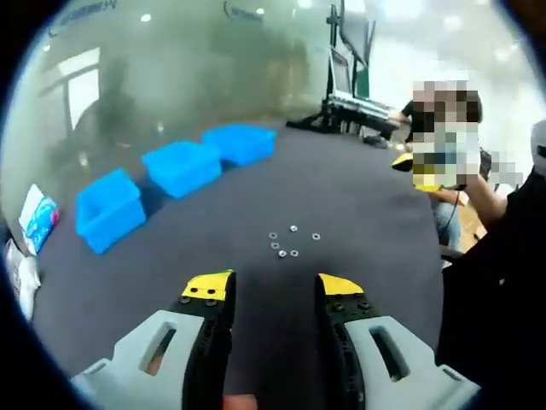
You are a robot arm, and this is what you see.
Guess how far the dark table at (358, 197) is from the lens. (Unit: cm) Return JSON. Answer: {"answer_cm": 30.3}
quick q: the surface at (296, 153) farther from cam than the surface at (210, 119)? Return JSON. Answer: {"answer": false}
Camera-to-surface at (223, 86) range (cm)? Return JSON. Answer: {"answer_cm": 55.3}
